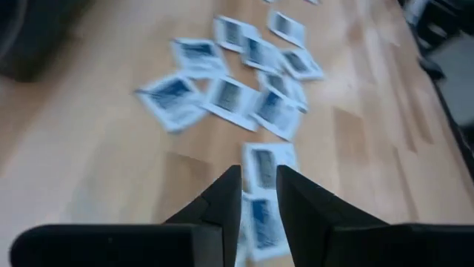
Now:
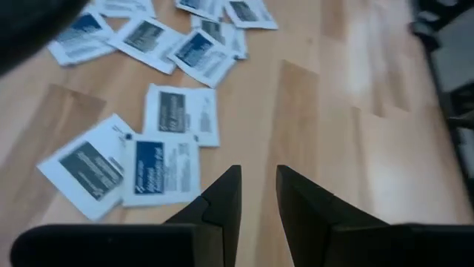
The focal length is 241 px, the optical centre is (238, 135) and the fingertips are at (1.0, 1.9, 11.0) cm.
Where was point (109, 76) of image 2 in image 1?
[209, 138]
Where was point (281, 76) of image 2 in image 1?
[335, 123]
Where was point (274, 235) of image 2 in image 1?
out of view
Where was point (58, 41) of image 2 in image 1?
[161, 108]
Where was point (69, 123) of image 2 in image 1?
[190, 189]
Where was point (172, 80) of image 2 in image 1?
[258, 137]
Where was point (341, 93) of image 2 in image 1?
[381, 134]
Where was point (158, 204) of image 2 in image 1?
[274, 255]
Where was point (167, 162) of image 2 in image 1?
[273, 215]
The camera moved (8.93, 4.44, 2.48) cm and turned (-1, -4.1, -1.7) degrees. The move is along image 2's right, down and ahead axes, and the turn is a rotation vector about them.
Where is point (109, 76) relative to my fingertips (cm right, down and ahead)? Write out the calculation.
Same point in image 1: (209, 138)
Lens distortion: small
Corrected for the turn = (209, 138) rotated by (1, 4.1, 1.7) degrees = (226, 133)
Shift in x = 226 - 109 = 117 px
Pixels from centre = 226 - 238 = -12 px
Depth = (focal length * move right - pixels from centre * move ahead) / shift = (241 * 8.93 - (-12) * 2.48) / 117 = (2152.13 - (-29.76)) / 117 = 2181.89 / 117 = 18.6 cm
Right of the camera: about -10.1 cm
Down from the camera: about -4.7 cm
Offset = (right, down, depth) - fingertips = (-10.1, -4.7, 18.6) - (1.0, 1.9, 11.0) = (-11.1, -6.6, 7.6) cm
Between the fingers? no
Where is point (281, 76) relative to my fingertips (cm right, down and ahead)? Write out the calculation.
Same point in image 1: (335, 123)
Lens distortion: small
Corrected for the turn = (335, 123) rotated by (1, 4.1, 1.7) degrees = (356, 122)
Shift in x = 356 - 281 = 75 px
Pixels from centre = 356 - 238 = 118 px
Depth = (focal length * move right - pixels from centre * move ahead) / shift = (241 * 8.93 - 118 * 2.48) / 75 = (2152.13 - 292.64) / 75 = 1859.49 / 75 = 24.8 cm
Right of the camera = (x - centre x) * depth / focal length = (281 - 238) * 24.8 / 241 = 4.4 cm
Down from the camera = (y - centre y) * depth / focal length = (76 - 135) * 24.8 / 241 = -6.1 cm
Offset = (right, down, depth) - fingertips = (4.4, -6.1, 24.8) - (1.0, 1.9, 11.0) = (3.4, -8.0, 13.8) cm
Between the fingers? no
